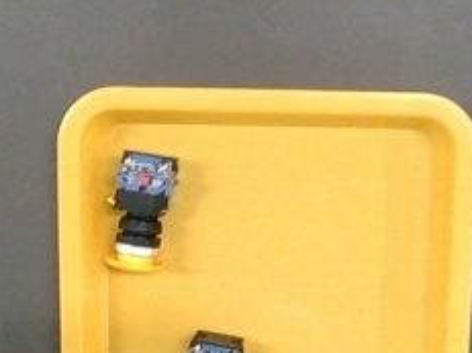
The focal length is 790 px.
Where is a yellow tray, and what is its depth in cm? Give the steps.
Position in the image: (319, 225)
Edges: (62, 333), (466, 342)
Span in the image = sqrt((466 - 62)**2 + (342 - 333)**2) = 404 px
Physical span ~ 26.3 cm
Depth = focal length * physical span / span in the image = 790 * 26.3 / 404 = 51.4 cm
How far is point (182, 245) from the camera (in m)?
0.536
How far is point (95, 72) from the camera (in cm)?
52.7
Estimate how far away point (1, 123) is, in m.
0.536
